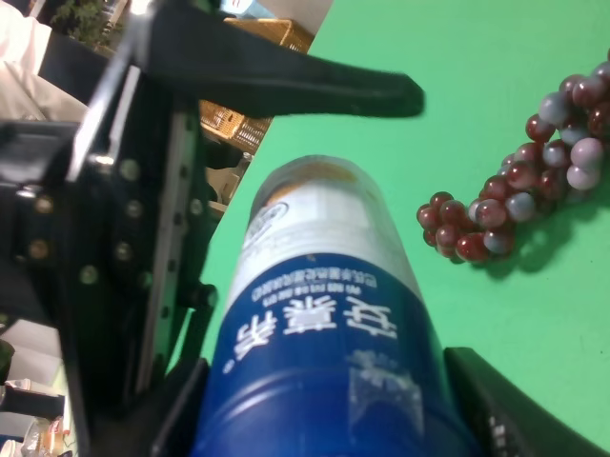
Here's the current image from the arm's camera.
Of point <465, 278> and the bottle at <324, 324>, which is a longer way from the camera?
Point <465, 278>
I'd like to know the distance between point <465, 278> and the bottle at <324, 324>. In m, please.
About 0.289 m
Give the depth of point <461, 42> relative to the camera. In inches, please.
About 18.8 in
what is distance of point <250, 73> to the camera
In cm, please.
About 14.1 cm
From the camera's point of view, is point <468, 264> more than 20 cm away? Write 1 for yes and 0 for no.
1
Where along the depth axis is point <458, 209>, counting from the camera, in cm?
About 35.1 cm
